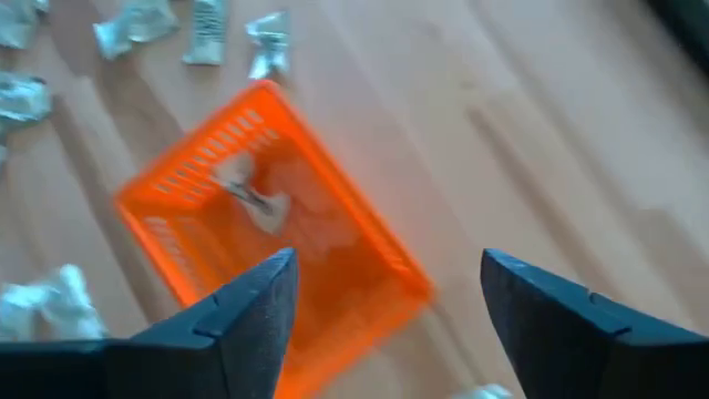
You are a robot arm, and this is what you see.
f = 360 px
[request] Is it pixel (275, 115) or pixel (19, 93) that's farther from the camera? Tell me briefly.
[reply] Between pixel (275, 115) and pixel (19, 93), the one lying at greater depth is pixel (19, 93).
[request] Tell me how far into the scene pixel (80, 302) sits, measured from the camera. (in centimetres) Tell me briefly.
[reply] In camera coordinates, pixel (80, 302) has a depth of 25.3 centimetres.
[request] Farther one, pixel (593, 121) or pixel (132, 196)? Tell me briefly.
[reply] Of pixel (593, 121) and pixel (132, 196), the one with the larger depth is pixel (593, 121).
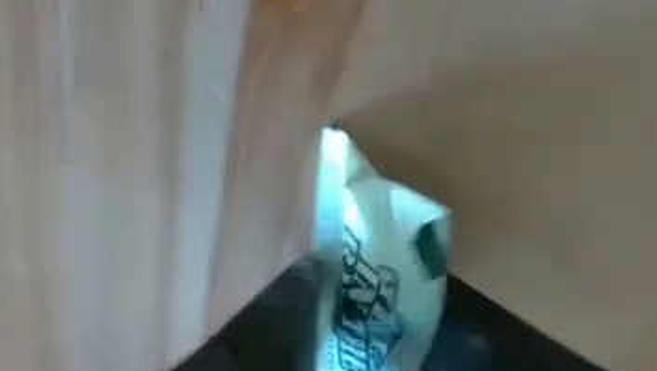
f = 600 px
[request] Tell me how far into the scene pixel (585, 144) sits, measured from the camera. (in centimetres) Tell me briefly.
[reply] In camera coordinates, pixel (585, 144) has a depth of 8.0 centimetres.
